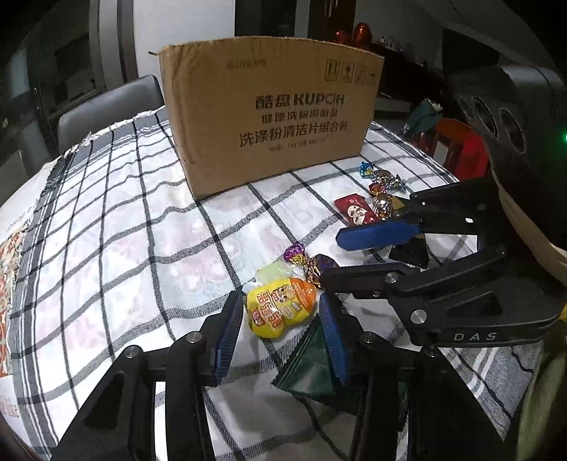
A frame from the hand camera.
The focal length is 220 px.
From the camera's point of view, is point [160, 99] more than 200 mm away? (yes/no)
Yes
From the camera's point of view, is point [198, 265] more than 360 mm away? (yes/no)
No
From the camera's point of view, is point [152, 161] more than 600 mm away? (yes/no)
No
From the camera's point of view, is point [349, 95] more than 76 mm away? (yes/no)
Yes
